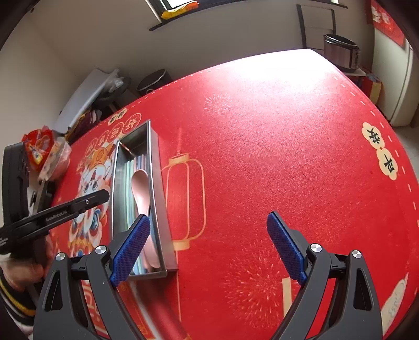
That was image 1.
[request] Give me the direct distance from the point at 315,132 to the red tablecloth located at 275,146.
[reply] 74 mm.
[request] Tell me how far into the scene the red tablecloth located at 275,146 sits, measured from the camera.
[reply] 219 mm.
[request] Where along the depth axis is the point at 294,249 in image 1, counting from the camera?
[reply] 71 mm.
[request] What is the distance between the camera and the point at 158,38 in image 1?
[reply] 772 mm.
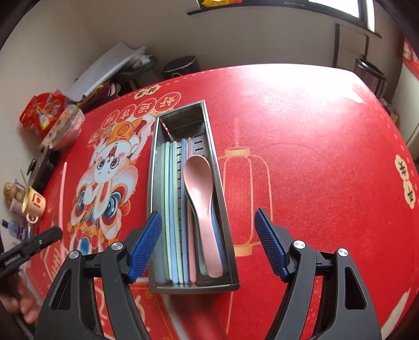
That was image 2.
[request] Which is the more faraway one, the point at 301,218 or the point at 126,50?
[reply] The point at 126,50.
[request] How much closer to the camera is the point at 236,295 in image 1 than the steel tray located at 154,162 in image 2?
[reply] 77 mm.
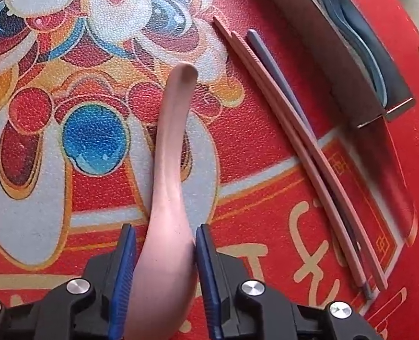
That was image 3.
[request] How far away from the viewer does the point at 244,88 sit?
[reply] 191 mm.
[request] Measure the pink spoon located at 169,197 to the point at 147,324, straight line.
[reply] 59 mm.
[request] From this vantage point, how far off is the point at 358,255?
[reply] 188 mm.
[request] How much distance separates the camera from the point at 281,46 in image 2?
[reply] 760 mm.
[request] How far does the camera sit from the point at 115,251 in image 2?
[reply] 66 mm.
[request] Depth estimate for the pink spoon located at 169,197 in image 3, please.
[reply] 135 mm.
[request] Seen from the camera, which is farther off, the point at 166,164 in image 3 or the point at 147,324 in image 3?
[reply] The point at 166,164 in image 3.
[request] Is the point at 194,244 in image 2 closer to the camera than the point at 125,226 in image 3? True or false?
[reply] False.
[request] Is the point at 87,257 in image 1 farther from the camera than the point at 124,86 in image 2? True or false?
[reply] False.
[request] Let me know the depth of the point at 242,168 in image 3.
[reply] 171 mm.
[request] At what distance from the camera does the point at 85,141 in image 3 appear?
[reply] 136 mm.
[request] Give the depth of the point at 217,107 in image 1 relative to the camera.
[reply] 305 mm.
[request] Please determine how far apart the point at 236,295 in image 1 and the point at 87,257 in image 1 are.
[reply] 162 mm.
